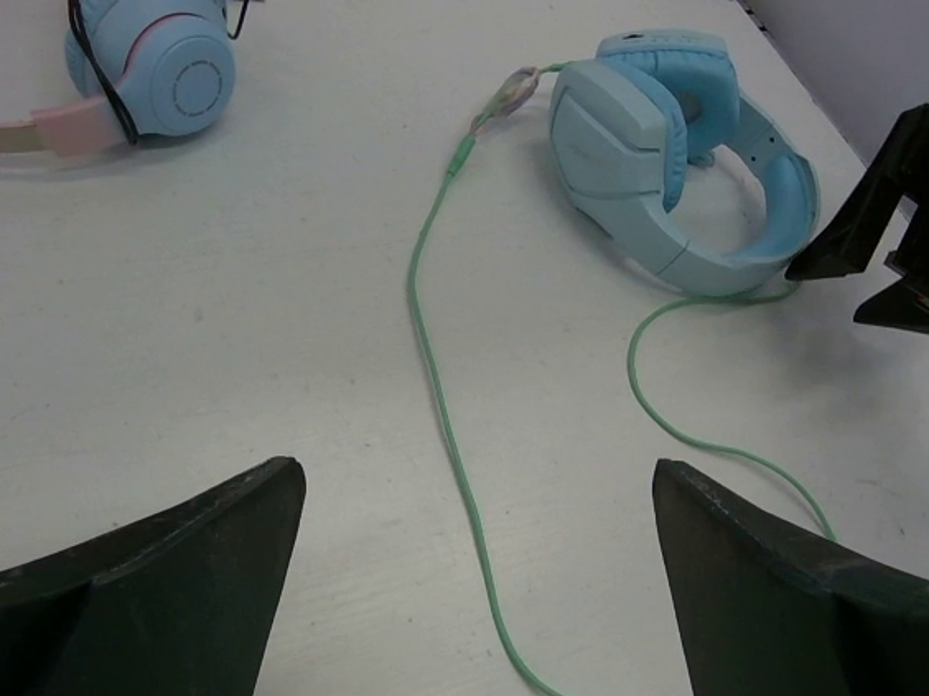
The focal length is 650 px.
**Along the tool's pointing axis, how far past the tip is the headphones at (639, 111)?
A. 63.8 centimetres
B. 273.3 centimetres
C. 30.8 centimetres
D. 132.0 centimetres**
C.

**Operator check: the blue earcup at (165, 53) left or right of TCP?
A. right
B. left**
B.

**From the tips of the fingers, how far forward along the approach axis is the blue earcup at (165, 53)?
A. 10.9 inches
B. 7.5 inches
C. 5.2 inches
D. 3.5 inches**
A.

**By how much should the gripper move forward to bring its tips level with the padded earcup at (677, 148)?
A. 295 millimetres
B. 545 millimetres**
A.

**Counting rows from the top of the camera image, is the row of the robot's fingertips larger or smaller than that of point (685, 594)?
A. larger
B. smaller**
B.

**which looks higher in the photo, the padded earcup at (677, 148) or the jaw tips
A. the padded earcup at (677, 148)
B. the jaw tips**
A.

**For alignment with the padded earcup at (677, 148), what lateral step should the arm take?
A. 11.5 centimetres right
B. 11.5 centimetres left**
A.

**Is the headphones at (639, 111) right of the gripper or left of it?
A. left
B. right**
B.

